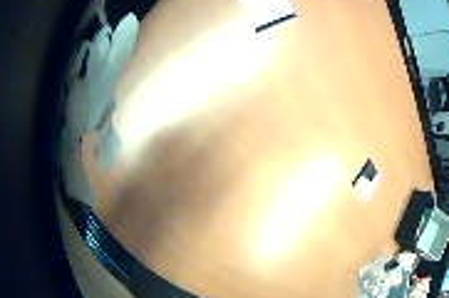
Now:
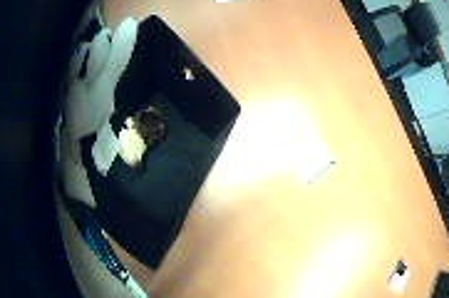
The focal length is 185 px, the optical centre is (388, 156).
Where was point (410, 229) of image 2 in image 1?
[385, 130]
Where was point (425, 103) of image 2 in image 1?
[421, 21]
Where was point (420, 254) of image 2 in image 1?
[393, 164]
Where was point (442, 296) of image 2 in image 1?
[414, 217]
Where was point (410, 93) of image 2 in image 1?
[404, 8]
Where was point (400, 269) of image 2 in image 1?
[369, 173]
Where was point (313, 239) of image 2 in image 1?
[253, 100]
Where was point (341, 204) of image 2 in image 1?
[297, 68]
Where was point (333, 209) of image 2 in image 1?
[286, 70]
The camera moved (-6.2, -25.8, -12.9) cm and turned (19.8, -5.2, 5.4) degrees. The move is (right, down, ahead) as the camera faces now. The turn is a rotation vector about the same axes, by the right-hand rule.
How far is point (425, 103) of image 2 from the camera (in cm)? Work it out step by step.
In image 1: (421, 21)
Lens distortion: too large to triangulate
Depth by eye ≈ 283.8 cm
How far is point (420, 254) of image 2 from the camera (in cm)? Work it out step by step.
In image 1: (393, 164)
Lens distortion: too large to triangulate
Depth by eye ≈ 112.8 cm
